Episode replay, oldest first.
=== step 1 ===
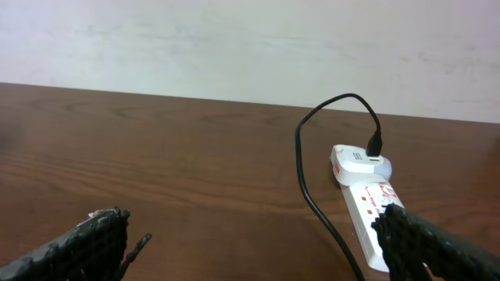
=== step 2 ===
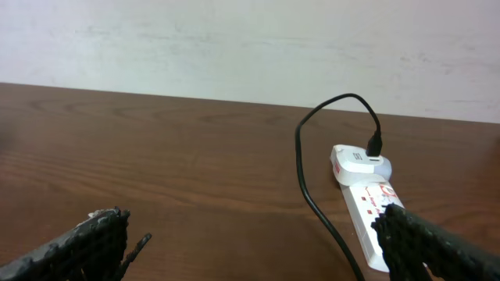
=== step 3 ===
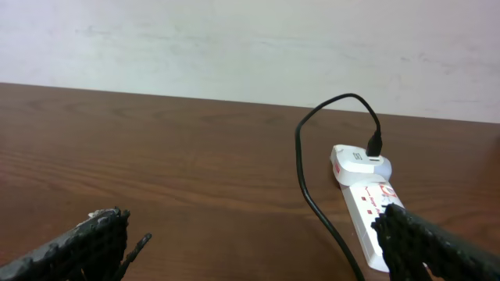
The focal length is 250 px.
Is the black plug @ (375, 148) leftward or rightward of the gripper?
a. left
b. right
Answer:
b
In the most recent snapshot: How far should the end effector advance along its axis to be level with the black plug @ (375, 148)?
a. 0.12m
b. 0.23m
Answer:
b
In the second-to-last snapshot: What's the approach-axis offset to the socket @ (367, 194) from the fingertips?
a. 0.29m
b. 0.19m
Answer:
b
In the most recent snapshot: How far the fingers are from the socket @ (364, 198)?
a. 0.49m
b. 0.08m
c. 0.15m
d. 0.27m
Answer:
d
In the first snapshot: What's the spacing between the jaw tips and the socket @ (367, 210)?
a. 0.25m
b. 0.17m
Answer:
a
